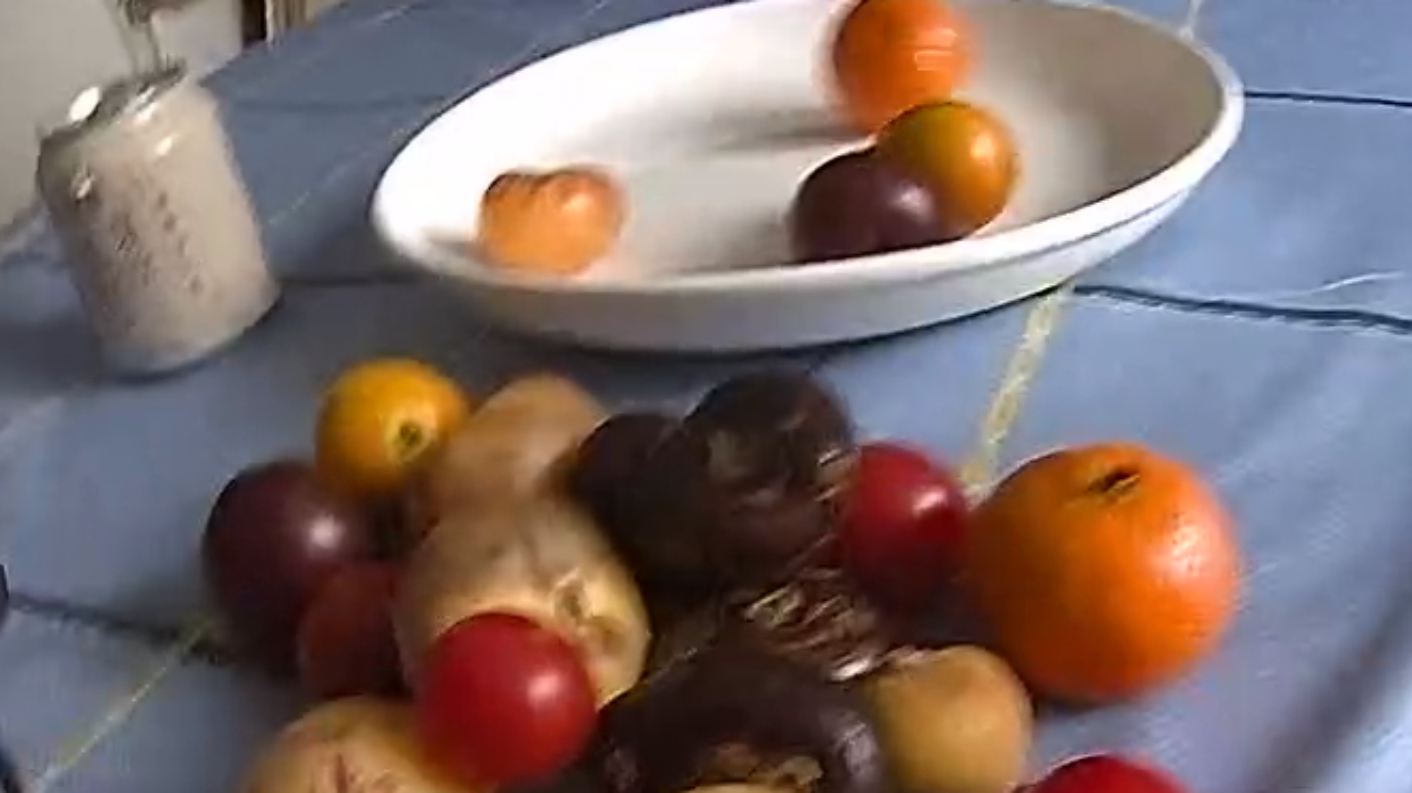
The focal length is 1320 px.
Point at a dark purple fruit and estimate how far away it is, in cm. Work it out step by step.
Location: (856, 205)
Endpoints: (790, 214), (931, 192)
Apparent size = √((931 − 790)² + (214 − 192)²) = 143 px
Actual size ≈ 3.4 cm
Distance = focal length × actual size ÷ apparent size = 1320 × 3.4 ÷ 143 = 31.4 cm
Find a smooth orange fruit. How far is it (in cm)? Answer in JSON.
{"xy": [950, 148], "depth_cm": 32.6}
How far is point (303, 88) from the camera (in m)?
0.618
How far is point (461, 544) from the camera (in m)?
0.217
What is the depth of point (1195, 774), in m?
0.210
